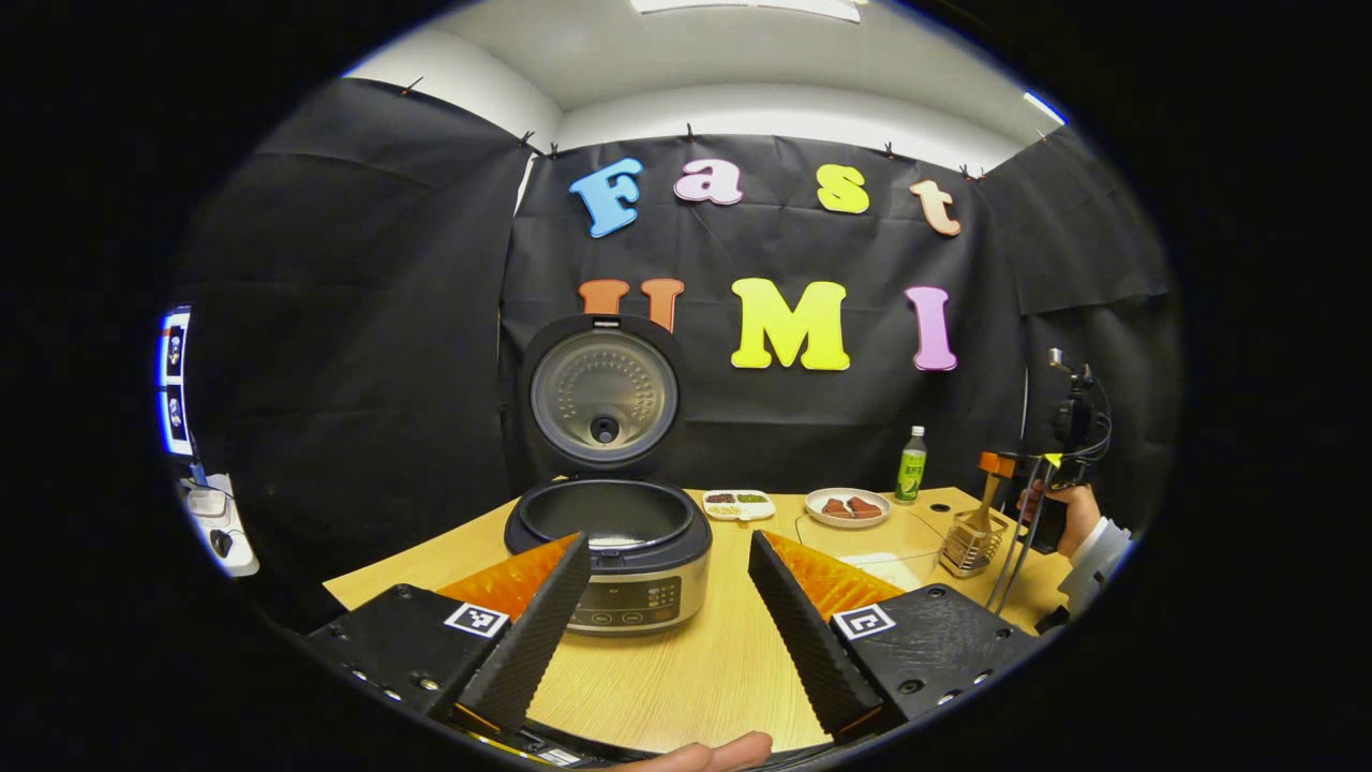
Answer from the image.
I need the width of the lid near <612, 350>.
(A) 1.342 meters
(B) 0.702 meters
(C) 0.192 meters
(D) 0.368 meters
-> C
How far off is the lid near <612, 350> from whoever took this picture?
(A) 0.408 meters
(B) 0.202 meters
(C) 0.100 meters
-> A
